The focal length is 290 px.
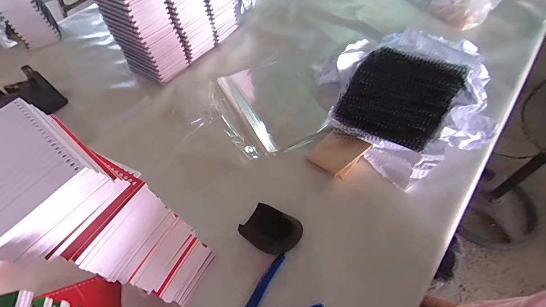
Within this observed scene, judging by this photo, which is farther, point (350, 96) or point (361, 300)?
point (350, 96)

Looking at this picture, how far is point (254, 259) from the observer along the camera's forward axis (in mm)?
423

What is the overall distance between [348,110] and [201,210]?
315mm

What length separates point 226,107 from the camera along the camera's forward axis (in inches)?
24.18

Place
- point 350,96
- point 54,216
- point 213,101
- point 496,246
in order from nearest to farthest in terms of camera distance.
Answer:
point 54,216, point 350,96, point 213,101, point 496,246

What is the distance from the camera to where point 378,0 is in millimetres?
801

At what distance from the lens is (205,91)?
64.7 cm

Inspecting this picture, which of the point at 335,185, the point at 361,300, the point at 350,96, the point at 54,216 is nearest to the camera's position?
the point at 54,216

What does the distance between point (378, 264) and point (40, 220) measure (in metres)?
0.39

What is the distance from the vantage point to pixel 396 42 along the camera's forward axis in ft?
2.06

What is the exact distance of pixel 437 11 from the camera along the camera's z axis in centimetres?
71.4

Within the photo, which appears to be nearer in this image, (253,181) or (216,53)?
(253,181)

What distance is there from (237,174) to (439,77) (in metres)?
0.39

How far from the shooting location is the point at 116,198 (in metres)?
0.25

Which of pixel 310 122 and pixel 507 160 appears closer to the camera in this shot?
pixel 310 122

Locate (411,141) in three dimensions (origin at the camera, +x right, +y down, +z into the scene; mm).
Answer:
(230, -21, 479)

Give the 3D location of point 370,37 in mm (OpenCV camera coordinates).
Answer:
(232, -276, 684)

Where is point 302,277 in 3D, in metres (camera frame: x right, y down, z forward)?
(0.041, 0.175, 0.407)

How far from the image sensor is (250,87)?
639mm

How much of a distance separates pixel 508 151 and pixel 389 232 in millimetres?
927

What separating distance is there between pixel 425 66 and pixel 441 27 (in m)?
0.29

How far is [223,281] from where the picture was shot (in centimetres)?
41.2

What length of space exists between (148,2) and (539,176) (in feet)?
4.74
